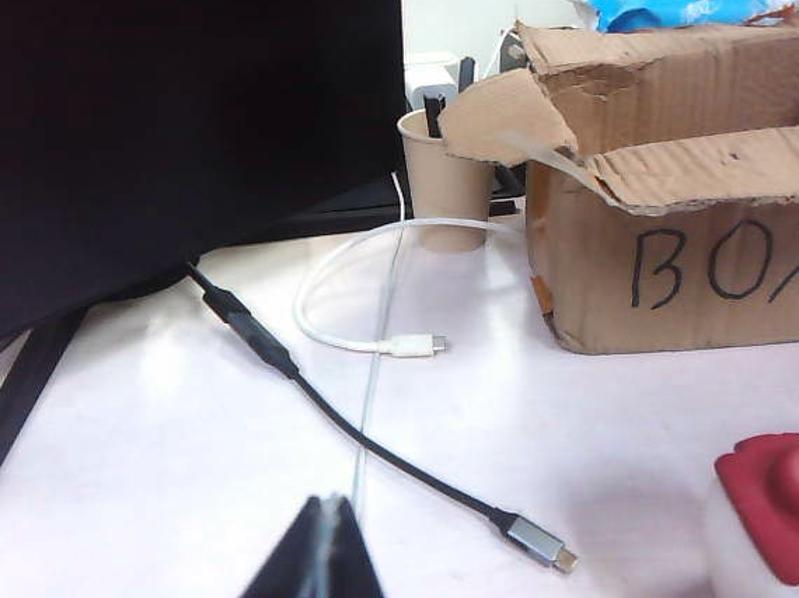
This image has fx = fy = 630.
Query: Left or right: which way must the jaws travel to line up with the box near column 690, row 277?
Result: Right.
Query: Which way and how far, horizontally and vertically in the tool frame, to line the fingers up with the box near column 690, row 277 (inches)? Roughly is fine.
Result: 7 inches right and 4 inches down.
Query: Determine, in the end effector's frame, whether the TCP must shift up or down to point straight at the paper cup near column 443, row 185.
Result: Down.
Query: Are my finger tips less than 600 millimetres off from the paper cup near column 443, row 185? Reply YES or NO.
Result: YES.
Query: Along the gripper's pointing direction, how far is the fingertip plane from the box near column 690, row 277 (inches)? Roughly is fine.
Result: 9 inches.
